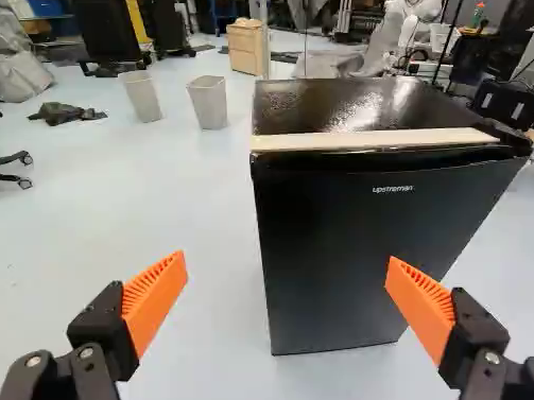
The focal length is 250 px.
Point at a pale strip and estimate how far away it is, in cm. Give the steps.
Position in the image: (375, 140)
Endpoints: (250, 144), (491, 136)
Size in the image = √((491 − 250)² + (144 − 136)²) = 241 px
Actual size ≈ 42.2 cm
Depth = focal length × actual size / size in the image = 250 × 42.2 / 241 = 43.8 cm
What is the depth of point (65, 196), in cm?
151.7
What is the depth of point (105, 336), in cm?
10.5
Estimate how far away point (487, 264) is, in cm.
118.6
